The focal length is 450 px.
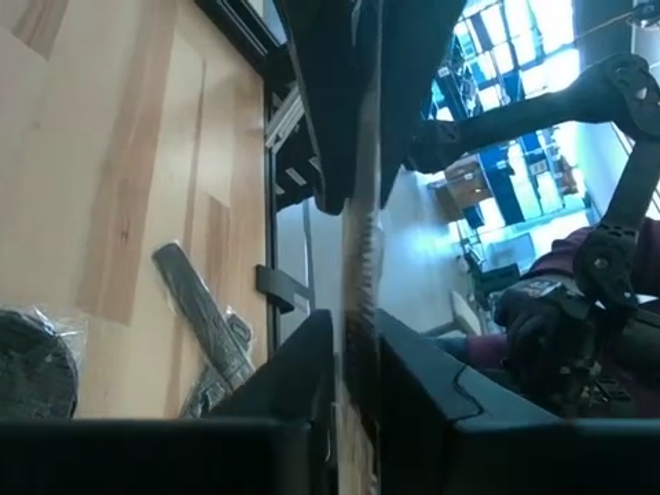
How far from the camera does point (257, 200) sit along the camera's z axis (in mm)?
449

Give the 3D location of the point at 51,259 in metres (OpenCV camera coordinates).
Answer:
(-0.150, 0.006, 0.233)

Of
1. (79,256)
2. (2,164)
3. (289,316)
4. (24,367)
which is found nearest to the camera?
(24,367)

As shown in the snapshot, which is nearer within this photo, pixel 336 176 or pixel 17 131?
pixel 336 176

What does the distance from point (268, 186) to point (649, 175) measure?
47.7 cm

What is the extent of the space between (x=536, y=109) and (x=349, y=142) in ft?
1.986

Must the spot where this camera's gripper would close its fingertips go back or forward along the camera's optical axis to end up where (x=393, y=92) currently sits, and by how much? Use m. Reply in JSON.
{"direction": "back", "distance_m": 0.018}

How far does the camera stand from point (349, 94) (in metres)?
0.092

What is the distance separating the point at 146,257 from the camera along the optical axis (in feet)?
0.963

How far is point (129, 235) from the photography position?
28.6cm

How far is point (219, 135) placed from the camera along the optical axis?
1.383ft

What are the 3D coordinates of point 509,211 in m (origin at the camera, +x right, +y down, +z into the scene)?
(1.742, -0.354, 4.391)

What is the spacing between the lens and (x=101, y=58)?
314 mm

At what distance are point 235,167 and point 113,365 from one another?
23.7cm

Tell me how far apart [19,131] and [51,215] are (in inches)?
1.97

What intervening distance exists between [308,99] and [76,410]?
210 mm

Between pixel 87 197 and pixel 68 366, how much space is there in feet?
0.347

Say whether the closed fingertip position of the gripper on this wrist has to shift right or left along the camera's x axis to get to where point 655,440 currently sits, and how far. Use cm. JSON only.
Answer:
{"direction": "right", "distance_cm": 1.9}

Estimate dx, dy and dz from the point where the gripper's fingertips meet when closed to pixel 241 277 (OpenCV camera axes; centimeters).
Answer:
(-8.2, 0.5, 27.1)

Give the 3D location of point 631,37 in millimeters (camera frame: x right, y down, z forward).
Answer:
(2811, -1954, 4232)

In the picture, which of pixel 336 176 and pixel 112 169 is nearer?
pixel 336 176

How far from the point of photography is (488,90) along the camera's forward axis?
14.278 feet

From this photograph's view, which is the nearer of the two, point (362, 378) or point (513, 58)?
point (362, 378)

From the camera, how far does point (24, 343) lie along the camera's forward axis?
0.650ft

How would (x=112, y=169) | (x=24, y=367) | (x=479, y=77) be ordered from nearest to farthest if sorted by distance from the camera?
(x=24, y=367), (x=112, y=169), (x=479, y=77)

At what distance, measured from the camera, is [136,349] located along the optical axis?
26.2 cm

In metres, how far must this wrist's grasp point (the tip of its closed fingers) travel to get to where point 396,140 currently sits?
0.046
